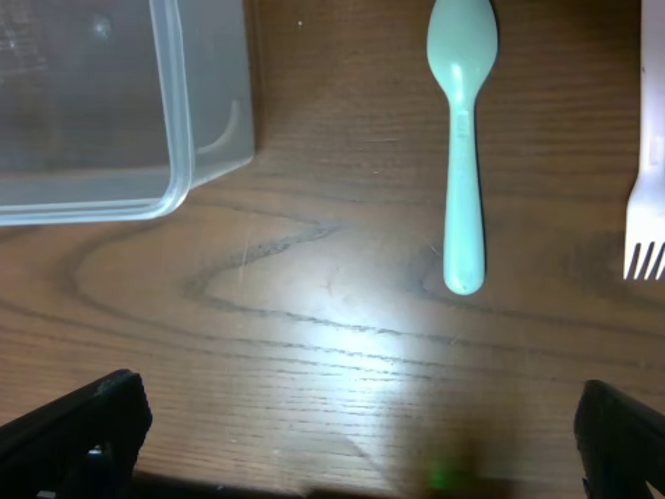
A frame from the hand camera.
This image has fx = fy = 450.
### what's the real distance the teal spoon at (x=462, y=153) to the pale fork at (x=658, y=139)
3.7 inches.

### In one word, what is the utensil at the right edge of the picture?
Fork

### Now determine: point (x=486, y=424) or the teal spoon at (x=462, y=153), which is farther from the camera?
Point (x=486, y=424).

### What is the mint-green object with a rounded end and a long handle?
A plastic spoon

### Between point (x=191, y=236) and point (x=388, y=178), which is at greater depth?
Point (x=191, y=236).

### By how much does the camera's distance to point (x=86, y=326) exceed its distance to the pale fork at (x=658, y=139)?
4.5 inches.

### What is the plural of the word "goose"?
Geese

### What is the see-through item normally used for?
It is normally used for storing food or other small things.

